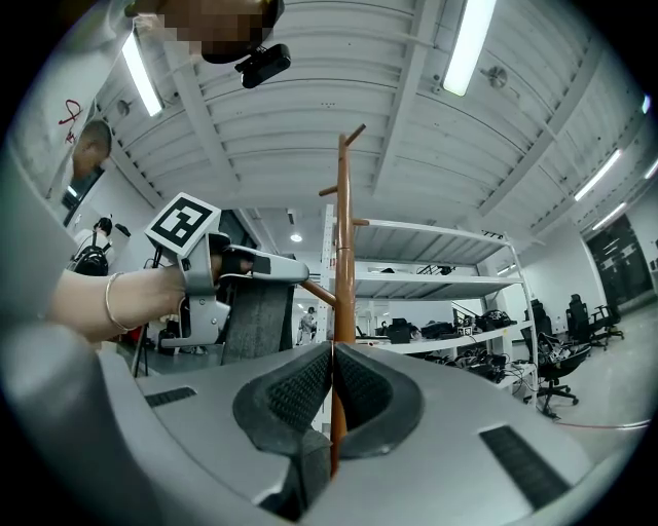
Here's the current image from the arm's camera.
The spot at (360,198) sits 204 centimeters from the camera.
The distance from the camera to the pole at (342,247) is 26 centimeters.
The depth of the spot at (233,223) is 466 centimeters.
The spot at (338,128) sits 131 centimeters from the camera.
The vector from the pole at (342,247) to the spot at (266,268) has a length of 14 centimeters.
The range offset of the spot at (405,144) beyond the spot at (339,158) is 98 centimeters.
